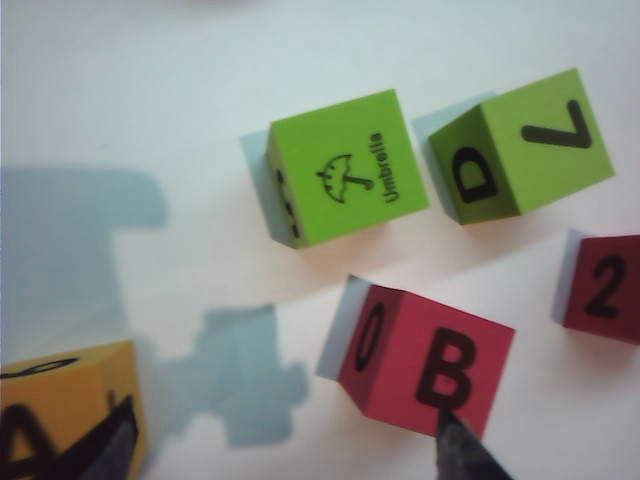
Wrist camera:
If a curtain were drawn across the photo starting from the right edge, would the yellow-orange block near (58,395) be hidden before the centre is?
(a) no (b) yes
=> (a)
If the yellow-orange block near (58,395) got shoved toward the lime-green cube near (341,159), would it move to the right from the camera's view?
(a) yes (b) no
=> (a)
